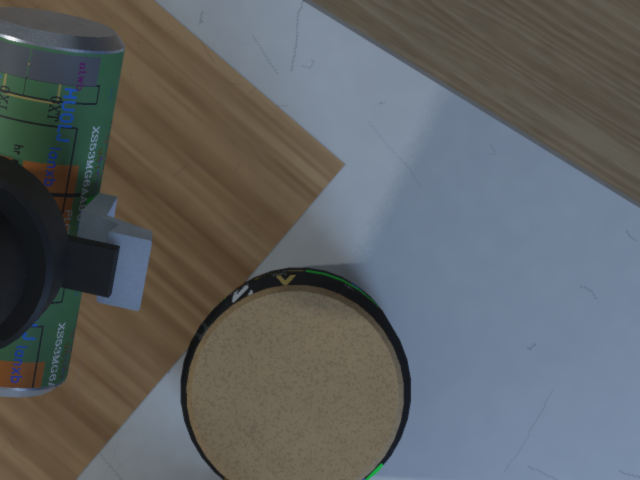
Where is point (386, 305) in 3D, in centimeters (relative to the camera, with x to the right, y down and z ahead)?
(2.8, 2.8, 95.8)

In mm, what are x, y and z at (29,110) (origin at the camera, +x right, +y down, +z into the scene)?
(-101, -45, 780)

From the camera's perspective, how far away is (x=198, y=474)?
95.9 cm

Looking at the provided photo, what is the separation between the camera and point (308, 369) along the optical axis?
2.709 feet

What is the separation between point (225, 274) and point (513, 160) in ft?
0.43

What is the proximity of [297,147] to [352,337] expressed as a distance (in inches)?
5.99

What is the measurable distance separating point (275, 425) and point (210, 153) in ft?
0.56

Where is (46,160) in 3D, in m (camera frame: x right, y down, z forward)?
(-0.096, -0.028, 0.786)

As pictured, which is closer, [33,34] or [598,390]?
[33,34]

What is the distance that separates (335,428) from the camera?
82.6 cm

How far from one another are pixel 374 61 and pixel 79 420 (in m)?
0.20

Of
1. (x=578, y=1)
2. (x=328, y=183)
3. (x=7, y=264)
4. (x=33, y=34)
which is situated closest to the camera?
(x=7, y=264)

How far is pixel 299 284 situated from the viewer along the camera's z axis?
842 millimetres

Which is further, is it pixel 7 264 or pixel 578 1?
pixel 578 1

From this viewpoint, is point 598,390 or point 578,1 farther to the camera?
point 578,1

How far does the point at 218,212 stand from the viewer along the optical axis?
3.139 ft

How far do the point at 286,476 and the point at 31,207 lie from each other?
0.17 meters

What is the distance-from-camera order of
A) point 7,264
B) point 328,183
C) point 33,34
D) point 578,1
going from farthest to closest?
point 578,1
point 328,183
point 33,34
point 7,264

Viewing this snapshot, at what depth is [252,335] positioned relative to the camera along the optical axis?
0.83 meters

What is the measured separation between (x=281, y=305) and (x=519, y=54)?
101.2cm

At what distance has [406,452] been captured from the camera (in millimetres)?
958

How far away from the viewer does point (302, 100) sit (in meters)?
0.96

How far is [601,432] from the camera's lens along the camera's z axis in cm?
95.8
